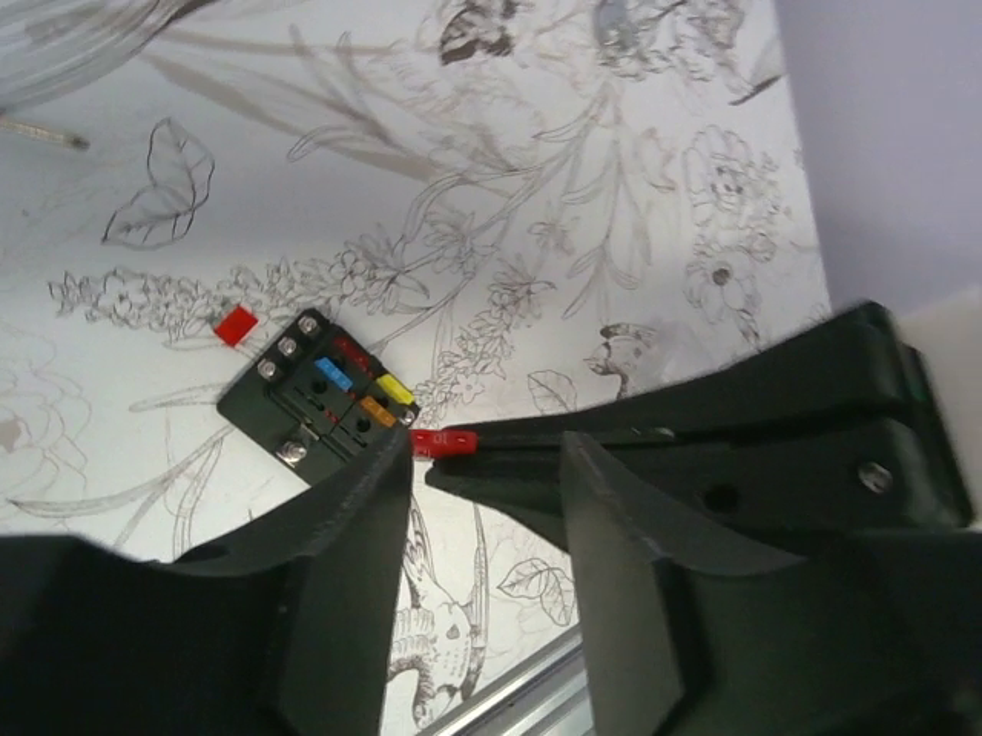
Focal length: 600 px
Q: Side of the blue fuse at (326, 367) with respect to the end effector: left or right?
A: Left
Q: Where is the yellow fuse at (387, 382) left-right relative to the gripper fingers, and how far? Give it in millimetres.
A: 47 millimetres left
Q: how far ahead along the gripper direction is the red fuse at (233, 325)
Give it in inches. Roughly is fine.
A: Roughly 5 inches
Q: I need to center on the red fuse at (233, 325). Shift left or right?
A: Left
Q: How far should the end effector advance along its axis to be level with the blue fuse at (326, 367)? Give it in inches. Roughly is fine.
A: Roughly 4 inches
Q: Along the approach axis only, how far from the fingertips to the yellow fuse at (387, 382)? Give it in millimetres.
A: Roughly 110 millimetres
